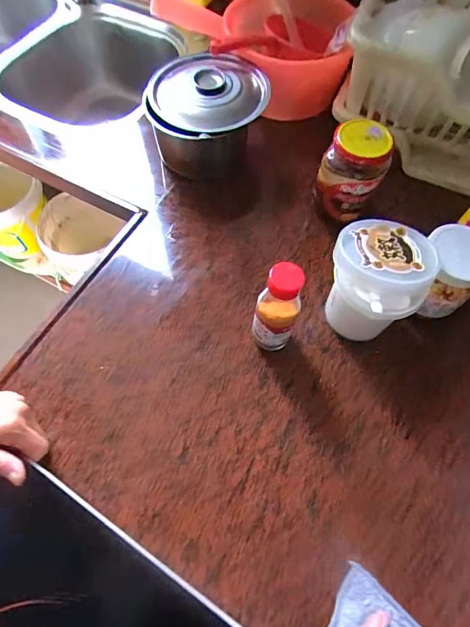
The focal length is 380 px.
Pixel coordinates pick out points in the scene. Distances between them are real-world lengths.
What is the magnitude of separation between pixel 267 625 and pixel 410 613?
132 mm

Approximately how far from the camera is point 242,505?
382mm

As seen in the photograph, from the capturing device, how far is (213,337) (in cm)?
46.9

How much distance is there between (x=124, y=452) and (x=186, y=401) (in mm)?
83

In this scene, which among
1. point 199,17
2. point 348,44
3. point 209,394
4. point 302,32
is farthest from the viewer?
point 302,32

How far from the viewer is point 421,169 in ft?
1.847

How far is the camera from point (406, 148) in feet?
1.776

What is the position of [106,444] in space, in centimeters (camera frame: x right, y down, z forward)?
(-13.9, 14.2, 40.7)

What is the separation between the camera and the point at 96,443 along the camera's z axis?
1.339ft

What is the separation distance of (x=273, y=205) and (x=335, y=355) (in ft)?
0.928

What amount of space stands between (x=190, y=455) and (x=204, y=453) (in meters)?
0.015

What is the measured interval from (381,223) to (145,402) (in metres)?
0.329

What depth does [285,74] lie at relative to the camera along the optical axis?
0.564 meters

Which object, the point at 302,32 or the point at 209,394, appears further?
the point at 302,32

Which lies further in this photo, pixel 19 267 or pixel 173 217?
pixel 19 267

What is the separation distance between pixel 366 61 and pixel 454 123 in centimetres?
14.0

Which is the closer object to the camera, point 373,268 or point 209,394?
point 373,268

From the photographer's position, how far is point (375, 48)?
0.472 metres

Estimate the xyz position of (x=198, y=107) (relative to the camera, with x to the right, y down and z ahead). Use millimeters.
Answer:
(-50, -280, 514)

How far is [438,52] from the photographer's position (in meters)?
0.461

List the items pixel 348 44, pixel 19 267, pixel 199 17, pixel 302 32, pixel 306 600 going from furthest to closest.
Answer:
1. pixel 19 267
2. pixel 302 32
3. pixel 199 17
4. pixel 348 44
5. pixel 306 600

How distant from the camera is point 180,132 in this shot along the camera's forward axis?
1.612 feet

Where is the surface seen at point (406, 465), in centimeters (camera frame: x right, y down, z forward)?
(18.5, 16.3, 40.6)
